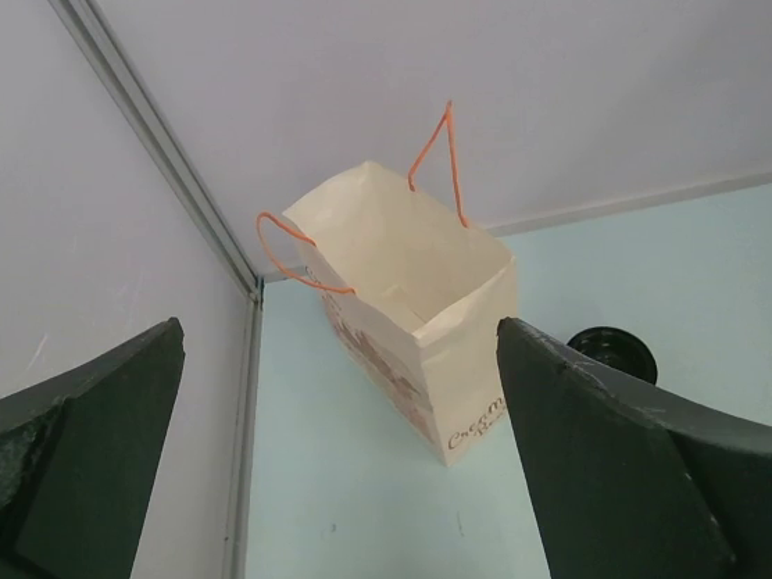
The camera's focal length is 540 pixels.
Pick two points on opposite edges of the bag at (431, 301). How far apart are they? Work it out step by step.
Actual size ~ 31.8 cm
Edge pixels: (353, 169), (499, 416)
Size in pixels = sqrt((499 - 353)**2 + (416 - 169)**2) = 287 px
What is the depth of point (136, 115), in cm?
64.0
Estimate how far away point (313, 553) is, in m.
0.59
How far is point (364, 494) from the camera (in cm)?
62.0
